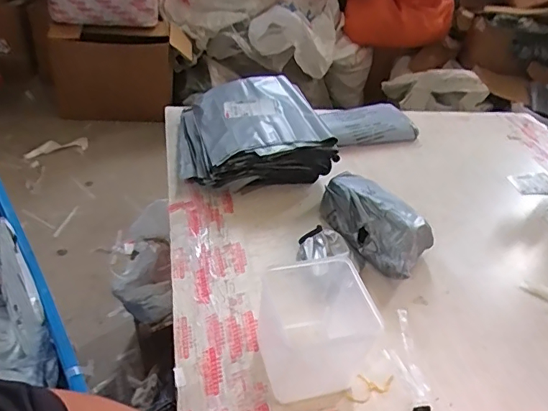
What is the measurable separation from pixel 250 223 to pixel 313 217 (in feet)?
0.455

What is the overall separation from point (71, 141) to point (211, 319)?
1904mm

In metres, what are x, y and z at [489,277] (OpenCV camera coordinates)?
(0.444, 0.149, 0.996)

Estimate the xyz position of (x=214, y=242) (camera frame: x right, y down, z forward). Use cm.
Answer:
(-11.8, 7.4, 95.6)

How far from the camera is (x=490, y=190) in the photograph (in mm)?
1209

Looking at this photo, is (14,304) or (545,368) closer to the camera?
(545,368)

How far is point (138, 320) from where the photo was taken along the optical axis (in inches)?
51.13

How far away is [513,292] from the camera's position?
0.972 meters

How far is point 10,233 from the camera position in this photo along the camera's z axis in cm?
106.9

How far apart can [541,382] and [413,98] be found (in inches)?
78.36

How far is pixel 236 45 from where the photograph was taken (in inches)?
103.28

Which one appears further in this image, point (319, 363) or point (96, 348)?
point (96, 348)

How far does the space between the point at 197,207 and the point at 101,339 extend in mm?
811

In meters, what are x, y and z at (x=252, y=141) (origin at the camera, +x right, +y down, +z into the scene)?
(-0.045, -0.136, 1.013)

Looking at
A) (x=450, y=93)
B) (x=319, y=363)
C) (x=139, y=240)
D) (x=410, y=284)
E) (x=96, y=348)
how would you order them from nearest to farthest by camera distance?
(x=319, y=363)
(x=410, y=284)
(x=139, y=240)
(x=96, y=348)
(x=450, y=93)

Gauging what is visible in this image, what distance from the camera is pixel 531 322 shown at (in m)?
0.912

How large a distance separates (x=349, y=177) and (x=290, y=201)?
0.140 meters

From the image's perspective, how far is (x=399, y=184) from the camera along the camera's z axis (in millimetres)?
1174

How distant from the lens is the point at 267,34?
102.43 inches

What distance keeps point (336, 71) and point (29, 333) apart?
2.295 m

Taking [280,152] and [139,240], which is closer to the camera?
[280,152]

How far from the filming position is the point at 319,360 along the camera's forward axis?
0.666 meters

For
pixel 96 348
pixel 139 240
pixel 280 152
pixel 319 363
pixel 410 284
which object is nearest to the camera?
pixel 319 363
